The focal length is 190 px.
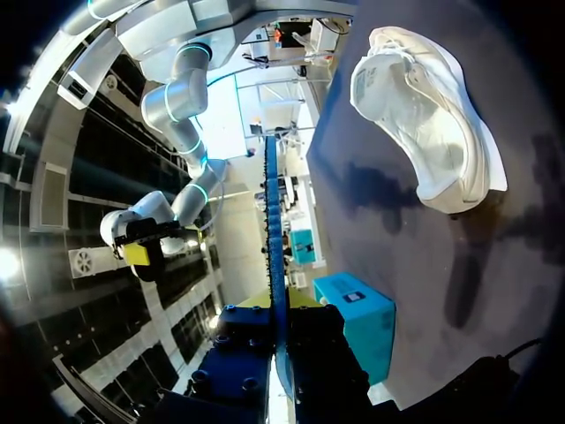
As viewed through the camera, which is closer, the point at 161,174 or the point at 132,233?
the point at 132,233

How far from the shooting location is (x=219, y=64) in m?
0.498

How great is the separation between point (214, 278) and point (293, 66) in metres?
8.104

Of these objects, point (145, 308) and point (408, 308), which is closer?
point (408, 308)

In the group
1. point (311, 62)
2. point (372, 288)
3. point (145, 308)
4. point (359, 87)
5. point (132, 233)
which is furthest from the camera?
point (145, 308)

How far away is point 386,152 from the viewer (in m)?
0.324

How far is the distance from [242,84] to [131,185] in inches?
169.38

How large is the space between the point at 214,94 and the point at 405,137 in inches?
87.59

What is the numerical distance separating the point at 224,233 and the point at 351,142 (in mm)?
7257

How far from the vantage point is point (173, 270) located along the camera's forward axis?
5494 mm

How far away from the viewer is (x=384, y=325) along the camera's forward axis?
34.3 centimetres

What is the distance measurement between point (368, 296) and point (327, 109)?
24.31 inches

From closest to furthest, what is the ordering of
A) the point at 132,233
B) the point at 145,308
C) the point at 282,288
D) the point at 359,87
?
the point at 282,288, the point at 359,87, the point at 132,233, the point at 145,308

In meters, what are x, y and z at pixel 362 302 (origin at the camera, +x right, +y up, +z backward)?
(0.207, -0.219, -0.406)

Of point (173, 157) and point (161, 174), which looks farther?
point (173, 157)

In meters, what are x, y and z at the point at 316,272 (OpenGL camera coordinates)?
(0.961, -1.513, -4.829)

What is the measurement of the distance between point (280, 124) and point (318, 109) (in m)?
1.297

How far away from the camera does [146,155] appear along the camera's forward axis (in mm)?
4802

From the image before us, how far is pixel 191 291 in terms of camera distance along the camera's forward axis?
6191 millimetres

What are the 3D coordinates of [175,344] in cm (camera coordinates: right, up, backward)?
(-358.6, -436.3, -446.4)

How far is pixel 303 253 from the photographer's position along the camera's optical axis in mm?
1579

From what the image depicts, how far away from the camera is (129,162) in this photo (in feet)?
13.325

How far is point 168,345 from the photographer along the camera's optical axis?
4.147 m
